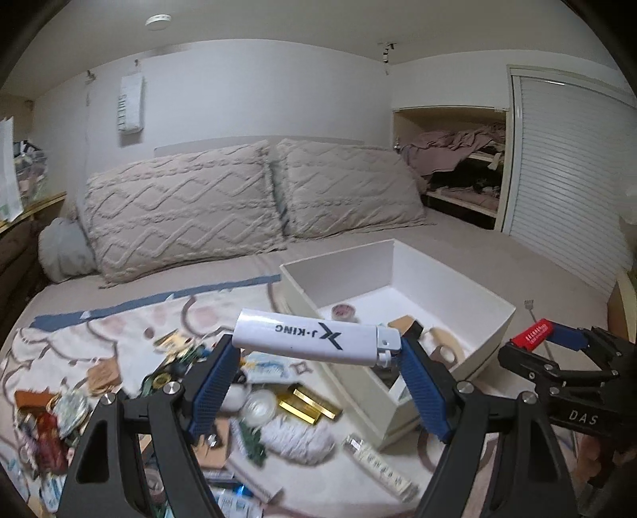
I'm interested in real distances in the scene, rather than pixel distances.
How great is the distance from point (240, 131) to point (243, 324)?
119.6 cm

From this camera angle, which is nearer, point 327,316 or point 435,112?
point 327,316

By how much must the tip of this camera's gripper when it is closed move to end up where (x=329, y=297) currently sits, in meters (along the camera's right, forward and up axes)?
(0.028, 0.360, -0.013)

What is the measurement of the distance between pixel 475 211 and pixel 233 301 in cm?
122.5

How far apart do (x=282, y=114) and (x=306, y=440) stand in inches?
51.09

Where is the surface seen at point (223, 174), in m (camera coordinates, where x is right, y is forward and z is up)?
(-0.292, 0.694, 0.315)

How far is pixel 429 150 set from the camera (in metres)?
1.12

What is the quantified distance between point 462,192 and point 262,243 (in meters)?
1.07

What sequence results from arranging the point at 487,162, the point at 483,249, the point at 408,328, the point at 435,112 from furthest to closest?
the point at 435,112 → the point at 487,162 → the point at 483,249 → the point at 408,328

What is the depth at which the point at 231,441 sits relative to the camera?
229 millimetres

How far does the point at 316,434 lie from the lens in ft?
0.74

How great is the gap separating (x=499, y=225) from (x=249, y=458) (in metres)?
1.21

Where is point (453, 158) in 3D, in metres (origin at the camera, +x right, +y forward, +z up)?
(0.694, 0.992, 0.578)

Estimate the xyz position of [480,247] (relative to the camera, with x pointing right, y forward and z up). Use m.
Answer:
(0.637, 0.787, 0.100)

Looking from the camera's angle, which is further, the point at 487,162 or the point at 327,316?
the point at 487,162

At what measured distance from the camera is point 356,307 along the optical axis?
489 millimetres

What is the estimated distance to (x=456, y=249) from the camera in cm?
77.7

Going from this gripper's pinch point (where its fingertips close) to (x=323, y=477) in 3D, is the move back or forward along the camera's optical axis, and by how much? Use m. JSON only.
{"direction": "forward", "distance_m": 0.068}

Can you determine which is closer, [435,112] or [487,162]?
[487,162]

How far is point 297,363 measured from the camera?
0.36 meters

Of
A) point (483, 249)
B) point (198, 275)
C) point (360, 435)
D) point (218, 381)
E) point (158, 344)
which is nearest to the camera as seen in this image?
point (218, 381)

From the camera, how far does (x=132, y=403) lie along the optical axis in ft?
0.19

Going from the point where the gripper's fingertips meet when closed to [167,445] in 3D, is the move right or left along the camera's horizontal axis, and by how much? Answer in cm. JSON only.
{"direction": "left", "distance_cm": 4.1}

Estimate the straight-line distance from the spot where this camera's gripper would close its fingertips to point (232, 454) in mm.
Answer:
189

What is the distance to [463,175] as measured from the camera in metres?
1.13

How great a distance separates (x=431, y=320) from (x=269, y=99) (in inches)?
46.94

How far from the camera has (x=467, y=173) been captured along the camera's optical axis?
1.11 metres
